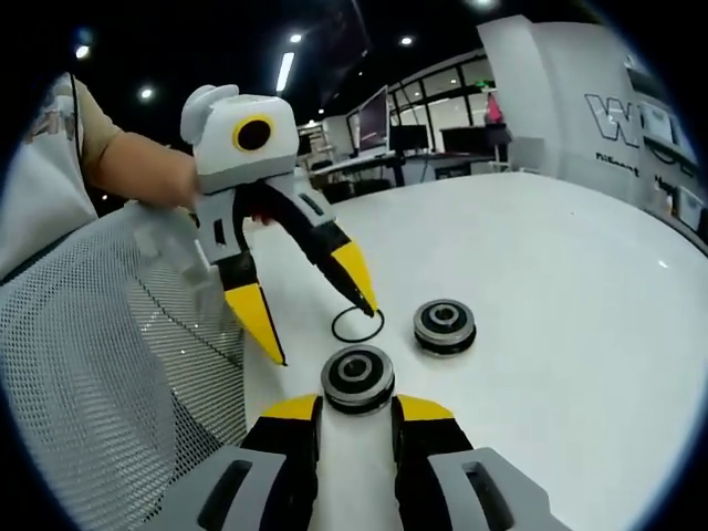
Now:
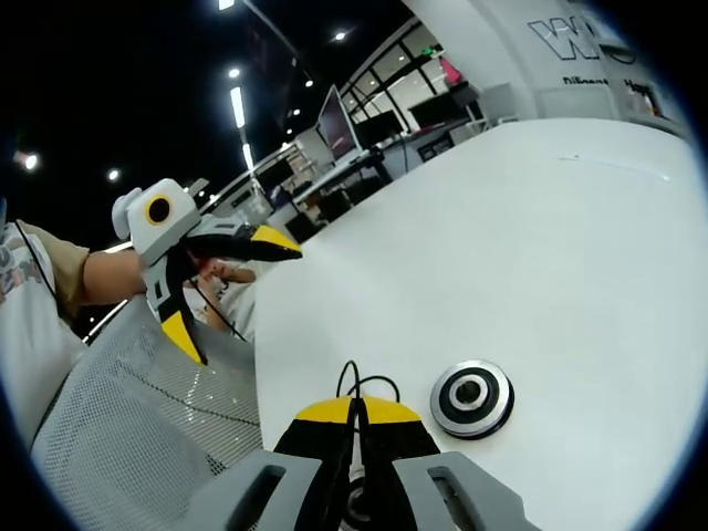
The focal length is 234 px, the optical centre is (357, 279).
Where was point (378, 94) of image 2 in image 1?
[418, 106]
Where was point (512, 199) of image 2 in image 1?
[505, 226]
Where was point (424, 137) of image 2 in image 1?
[445, 160]
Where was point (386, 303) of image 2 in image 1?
[383, 265]
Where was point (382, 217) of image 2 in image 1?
[391, 209]
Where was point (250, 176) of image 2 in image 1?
hidden
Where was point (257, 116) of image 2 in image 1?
[300, 86]
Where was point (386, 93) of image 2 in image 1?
[426, 108]
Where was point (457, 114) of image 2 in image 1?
[484, 150]
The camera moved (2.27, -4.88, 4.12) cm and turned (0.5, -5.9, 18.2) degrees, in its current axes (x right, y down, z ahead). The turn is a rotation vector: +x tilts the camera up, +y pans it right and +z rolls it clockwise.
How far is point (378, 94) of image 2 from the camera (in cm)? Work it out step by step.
Match in image 1: (418, 106)
Lens distortion: too large to triangulate
Depth ~ 272.4 cm
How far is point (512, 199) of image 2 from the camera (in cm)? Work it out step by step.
Match in image 1: (505, 226)
Lens distortion: too large to triangulate
Depth ~ 23.4 cm
